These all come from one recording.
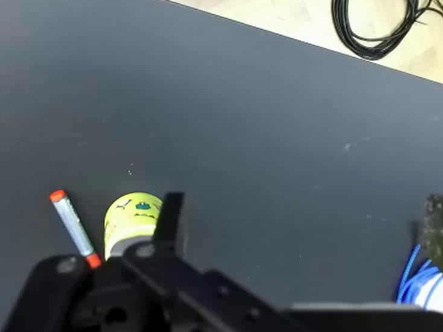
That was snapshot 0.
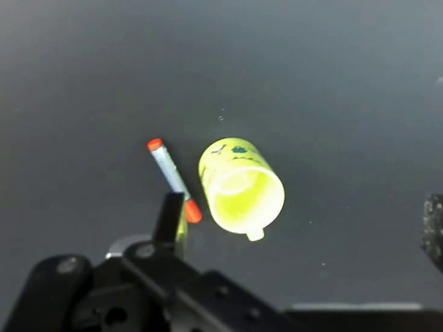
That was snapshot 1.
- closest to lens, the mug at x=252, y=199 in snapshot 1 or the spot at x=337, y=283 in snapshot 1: mug at x=252, y=199 in snapshot 1
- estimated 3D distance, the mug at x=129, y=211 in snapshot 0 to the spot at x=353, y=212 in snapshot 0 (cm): 34.9
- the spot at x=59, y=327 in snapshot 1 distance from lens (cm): 8.7
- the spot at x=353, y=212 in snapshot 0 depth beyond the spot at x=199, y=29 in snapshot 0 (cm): 15.4
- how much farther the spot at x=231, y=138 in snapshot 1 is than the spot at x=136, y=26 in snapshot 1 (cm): 7.5
